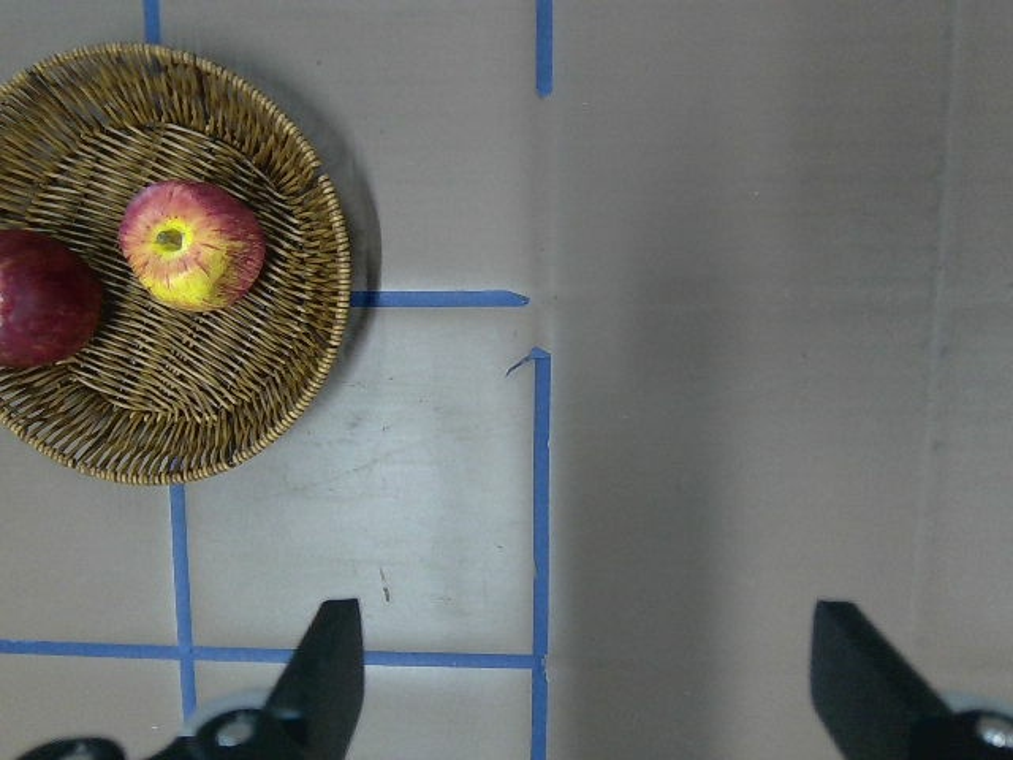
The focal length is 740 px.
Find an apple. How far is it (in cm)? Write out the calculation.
Location: (192, 241)
Opposite edges: (147, 287), (234, 200)
Span in pixels = √((234 - 147)² + (287 - 200)²) = 123 px
Physical span ≈ 6.7 cm
Distance from the camera = focal length × physical span / span in pixels = 740 × 6.7 / 123 = 40.3 cm
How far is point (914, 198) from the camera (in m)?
0.433
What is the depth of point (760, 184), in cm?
43.6
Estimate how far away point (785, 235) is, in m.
0.440
